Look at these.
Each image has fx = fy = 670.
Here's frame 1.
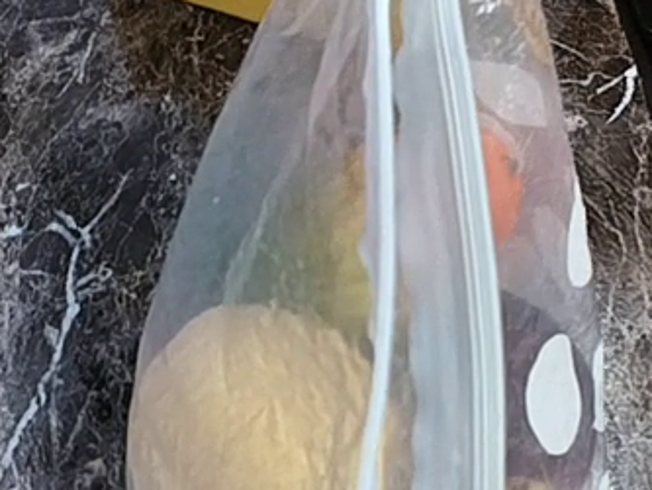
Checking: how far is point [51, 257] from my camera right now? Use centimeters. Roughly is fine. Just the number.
35
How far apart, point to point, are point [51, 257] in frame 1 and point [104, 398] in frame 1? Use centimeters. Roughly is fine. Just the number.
9
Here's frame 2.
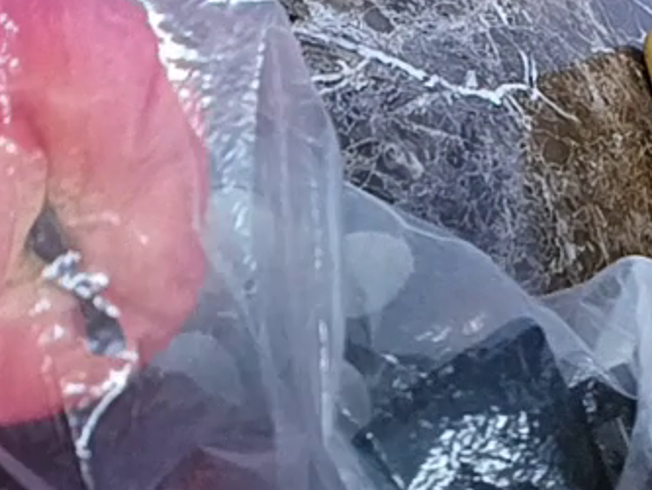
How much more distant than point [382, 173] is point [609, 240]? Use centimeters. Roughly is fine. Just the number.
11
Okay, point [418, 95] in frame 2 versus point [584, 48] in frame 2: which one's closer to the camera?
point [418, 95] in frame 2
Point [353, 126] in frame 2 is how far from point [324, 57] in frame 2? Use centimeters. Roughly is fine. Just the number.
3
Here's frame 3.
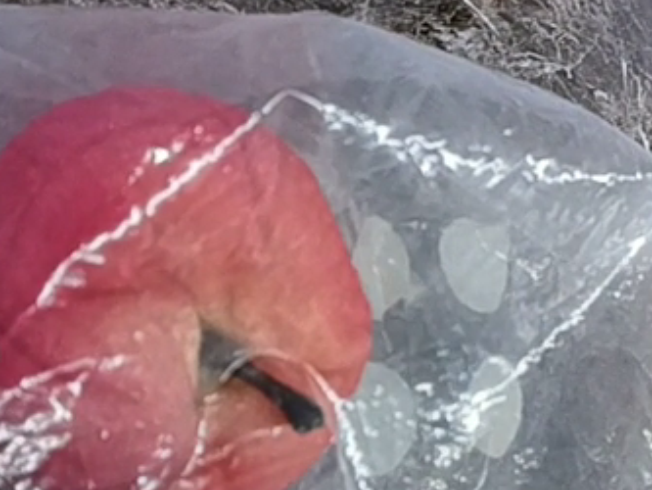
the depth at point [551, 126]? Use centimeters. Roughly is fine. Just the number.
26
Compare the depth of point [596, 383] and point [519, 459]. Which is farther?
point [596, 383]
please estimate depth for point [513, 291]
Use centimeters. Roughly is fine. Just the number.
21
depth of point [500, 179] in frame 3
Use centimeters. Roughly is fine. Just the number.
22
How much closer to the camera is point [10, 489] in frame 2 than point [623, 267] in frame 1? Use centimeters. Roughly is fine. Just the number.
20
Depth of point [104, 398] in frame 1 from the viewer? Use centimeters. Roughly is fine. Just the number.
31
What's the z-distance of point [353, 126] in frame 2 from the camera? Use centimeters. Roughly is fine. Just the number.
24
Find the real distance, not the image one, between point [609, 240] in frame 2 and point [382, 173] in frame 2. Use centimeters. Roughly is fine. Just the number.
18
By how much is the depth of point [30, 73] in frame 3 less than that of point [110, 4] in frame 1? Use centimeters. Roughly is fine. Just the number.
31
